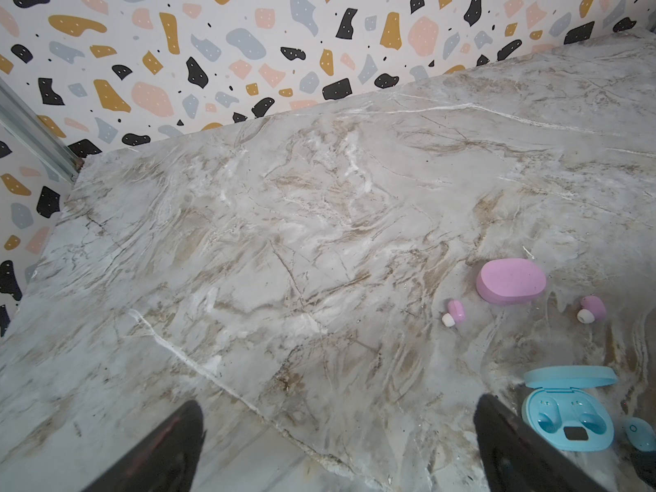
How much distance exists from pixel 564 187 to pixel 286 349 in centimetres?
39.2

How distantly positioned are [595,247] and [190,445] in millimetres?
403

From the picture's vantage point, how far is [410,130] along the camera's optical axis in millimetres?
456

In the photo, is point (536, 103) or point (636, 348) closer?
point (636, 348)

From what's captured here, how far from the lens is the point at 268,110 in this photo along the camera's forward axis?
55.9cm

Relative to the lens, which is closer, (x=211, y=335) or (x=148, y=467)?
(x=148, y=467)

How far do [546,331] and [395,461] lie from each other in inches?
7.15

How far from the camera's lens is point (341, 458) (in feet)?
0.722

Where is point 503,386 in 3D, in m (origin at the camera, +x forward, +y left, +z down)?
(0.232, -0.155, 0.115)

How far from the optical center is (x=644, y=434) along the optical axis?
0.189 meters

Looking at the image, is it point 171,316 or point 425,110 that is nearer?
point 171,316

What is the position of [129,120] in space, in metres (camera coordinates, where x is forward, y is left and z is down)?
(0.528, 0.363, -0.213)

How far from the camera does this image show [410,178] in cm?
39.3

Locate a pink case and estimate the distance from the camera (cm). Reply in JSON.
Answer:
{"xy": [510, 281], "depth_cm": 25.8}

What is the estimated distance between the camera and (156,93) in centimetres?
50.4

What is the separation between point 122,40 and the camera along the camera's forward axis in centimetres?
44.6

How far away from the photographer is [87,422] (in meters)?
0.266

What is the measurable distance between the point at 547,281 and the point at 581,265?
0.044m
